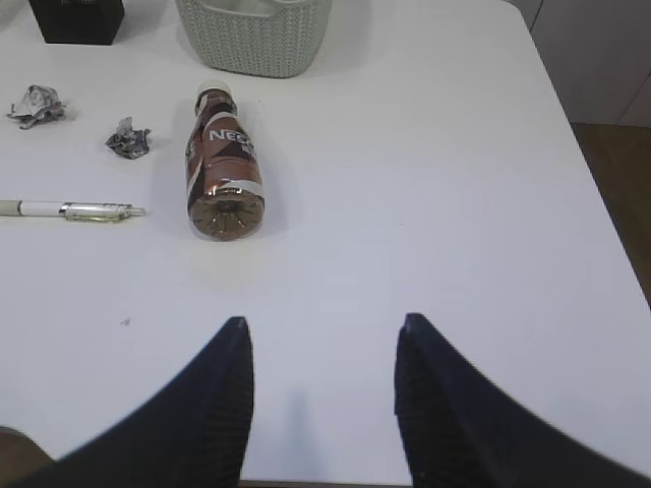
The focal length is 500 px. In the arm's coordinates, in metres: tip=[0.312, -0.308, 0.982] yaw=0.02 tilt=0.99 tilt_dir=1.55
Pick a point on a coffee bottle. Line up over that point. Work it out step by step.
Coffee bottle: at (225, 182)
Spot straight below the gripper: (296, 457)
Error right in the picture ≈ -0.054 m
Error up in the picture ≈ 0.178 m
Picture right, in the arm's axes = (cos(yaw), sin(yaw)) = (cos(0.02), sin(0.02)) = (1.000, 0.020)
Picture up, in the arm's axes = (-sin(yaw), cos(yaw)) = (-0.020, 1.000)
Move = error right × picture right + error up × picture up = -0.054 × (1.000, 0.020) + 0.178 × (-0.020, 1.000) = (-0.058, 0.177) m
Goal = tip + move = (0.312, -0.308) + (-0.058, 0.177) = (0.254, -0.131) m
Distance to move = √((-0.058)² + 0.177²) = 0.186 m
Lined up before moving (within 0.02 m)? 0.186 ≥ 0.02, so no
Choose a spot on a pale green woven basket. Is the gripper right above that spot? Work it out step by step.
Pale green woven basket: at (260, 38)
Spot straight below the gripper: (296, 457)
Error right in the picture ≈ -0.039 m
Error up in the picture ≈ 0.374 m
Picture right, in the arm's axes = (cos(yaw), sin(yaw)) = (cos(0.02), sin(0.02)) = (1.000, 0.020)
Picture up, in the arm's axes = (-sin(yaw), cos(yaw)) = (-0.020, 1.000)
Move = error right × picture right + error up × picture up = -0.039 × (1.000, 0.020) + 0.374 × (-0.020, 1.000) = (-0.046, 0.373) m
Goal = tip + move = (0.312, -0.308) + (-0.046, 0.373) = (0.266, 0.065) m
Distance to move = √((-0.046)² + 0.373²) = 0.376 m
Lined up (within 0.02 m)? 0.376 ≥ 0.02, so no
